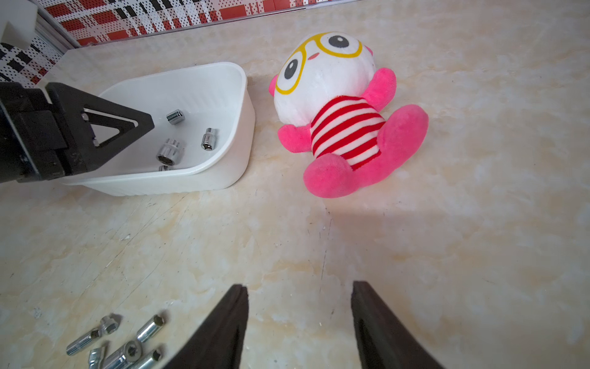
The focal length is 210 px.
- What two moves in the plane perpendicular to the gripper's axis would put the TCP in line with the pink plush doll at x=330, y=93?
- 3.3 centimeters to the right / 7.0 centimeters up
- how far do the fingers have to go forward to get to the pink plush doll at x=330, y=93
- about 15.7 centimeters
